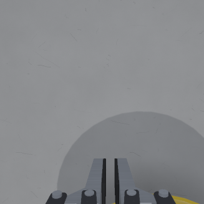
**Can you tell how far point (63, 157) is from the camera in m? Roughly is fine. Digits only.**
0.26

**Range to point (20, 121) in m? Roughly is fine. Digits only.**
0.26

**At what distance from the camera does point (63, 111) appear in m? Roughly is fine. Digits only.**
0.25

**Depth of point (95, 72) from the viewer in m? Roughly is fine. Digits only.**
0.24

**How distant is point (20, 121) from point (95, 72) in m? Roughly is fine. Digits only.**
0.10

